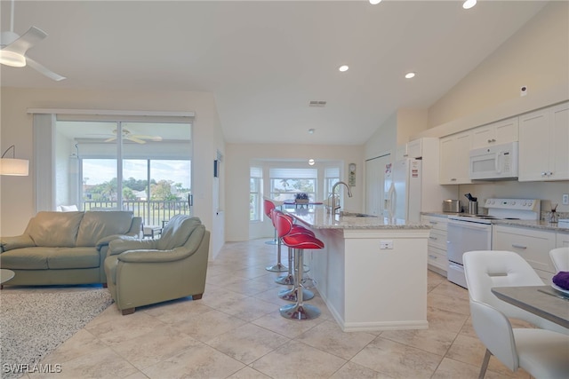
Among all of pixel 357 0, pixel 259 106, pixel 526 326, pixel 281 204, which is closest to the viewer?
pixel 526 326

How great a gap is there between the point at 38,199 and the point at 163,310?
335 cm

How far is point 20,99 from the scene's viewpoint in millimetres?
4688

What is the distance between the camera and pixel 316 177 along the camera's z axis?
8.26 meters

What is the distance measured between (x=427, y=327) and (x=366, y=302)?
606 mm

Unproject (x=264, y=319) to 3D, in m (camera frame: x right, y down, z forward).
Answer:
(-0.19, 1.25, 2.83)

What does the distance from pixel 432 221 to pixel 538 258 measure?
1.63 meters

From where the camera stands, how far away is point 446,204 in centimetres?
484

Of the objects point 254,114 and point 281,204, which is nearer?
point 254,114

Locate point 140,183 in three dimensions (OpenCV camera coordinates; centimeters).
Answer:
(-249, -11, 511)

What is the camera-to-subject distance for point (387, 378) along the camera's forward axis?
1923mm

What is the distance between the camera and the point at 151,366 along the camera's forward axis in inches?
80.7

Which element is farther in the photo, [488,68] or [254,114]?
[254,114]

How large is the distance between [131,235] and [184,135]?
190 centimetres

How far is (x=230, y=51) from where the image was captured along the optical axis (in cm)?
395

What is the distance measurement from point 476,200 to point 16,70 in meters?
7.10

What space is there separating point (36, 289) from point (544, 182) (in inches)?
250

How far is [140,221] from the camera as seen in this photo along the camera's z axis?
171 inches

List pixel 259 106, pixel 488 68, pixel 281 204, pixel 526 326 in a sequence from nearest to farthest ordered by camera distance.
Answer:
pixel 526 326, pixel 488 68, pixel 259 106, pixel 281 204

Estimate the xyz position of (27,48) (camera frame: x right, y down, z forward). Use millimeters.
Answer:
(-2114, -1161, 2422)

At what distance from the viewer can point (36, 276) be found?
11.7 ft

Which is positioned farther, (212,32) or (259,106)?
(259,106)

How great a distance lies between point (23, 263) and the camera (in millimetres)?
3512
